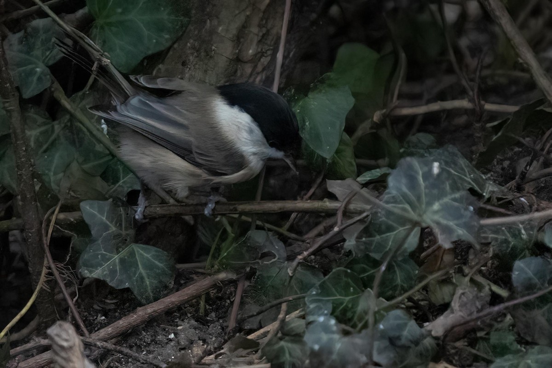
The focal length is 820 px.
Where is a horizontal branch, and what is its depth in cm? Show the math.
Pixel: (252, 208)
Edges: (144, 212), (368, 207)
Span in pixels = sqrt((368 - 144)^2 + (212 - 207)^2) = 224 px
Physical span: about 10.1 cm
Distance from the camera = focal length * physical span / span in pixels = 820 * 10.1 / 224 = 37.0 cm
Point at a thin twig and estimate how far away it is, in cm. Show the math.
Pixel: (376, 291)
Edges: (369, 363), (411, 227)
Span in pixels = sqrt((411 - 369)^2 + (363 - 227)^2) = 142 px
Physical span: about 5.4 cm
Distance from the camera = focal length * physical span / span in pixels = 820 * 5.4 / 142 = 31.2 cm
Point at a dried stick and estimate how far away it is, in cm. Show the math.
Pixel: (55, 269)
Edges: (46, 214), (85, 335)
Span in pixels = sqrt((85 - 46)^2 + (335 - 214)^2) = 127 px
Physical span: about 5.6 cm
Distance from the camera = focal length * physical span / span in pixels = 820 * 5.6 / 127 = 36.2 cm
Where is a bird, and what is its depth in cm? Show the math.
Pixel: (190, 128)
Edges: (58, 47), (291, 152)
Span in pixels = sqrt((291 - 58)^2 + (152 - 47)^2) = 256 px
Physical span: about 12.3 cm
Distance from the camera = focal length * physical span / span in pixels = 820 * 12.3 / 256 = 39.4 cm
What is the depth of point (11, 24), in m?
0.400
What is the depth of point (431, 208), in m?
0.305
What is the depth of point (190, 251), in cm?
42.1
